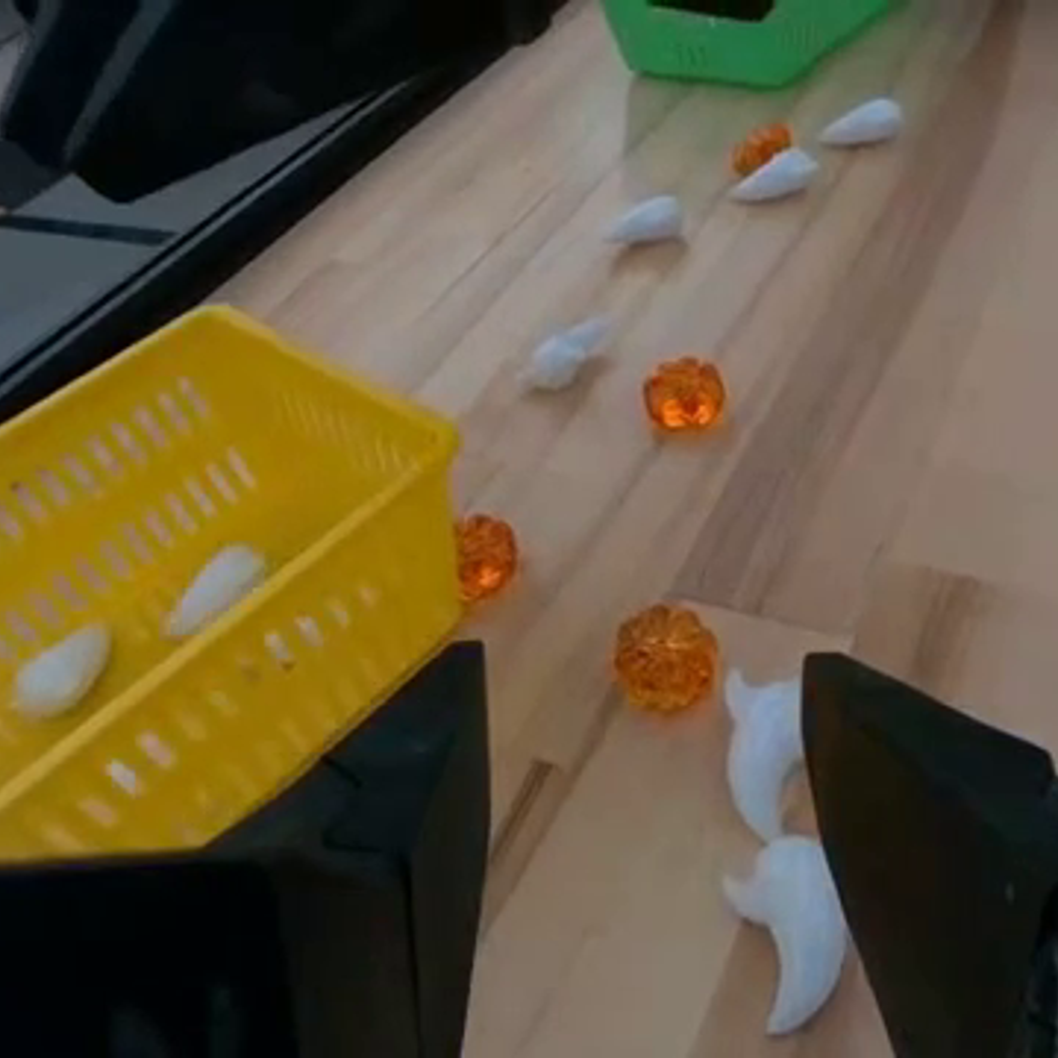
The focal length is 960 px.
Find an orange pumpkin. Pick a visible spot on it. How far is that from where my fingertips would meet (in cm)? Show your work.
Where the fingertips would meet: at (699, 704), depth ≈ 11.0 cm
Orange pumpkin: at (662, 653), depth ≈ 20.5 cm
Ahead = object depth - fingertip depth = 20.5 - 11.0 = 9.5 cm
Right of the fingertips ≈ 0.1 cm
Down from the fingertips ≈ 0.6 cm
Total distance = √(ahead² + right² + down²) = √(9.5² + 0.1² + 0.6²) = 9.5 cm
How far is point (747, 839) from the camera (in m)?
0.183
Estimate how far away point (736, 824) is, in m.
0.186
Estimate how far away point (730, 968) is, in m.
0.167
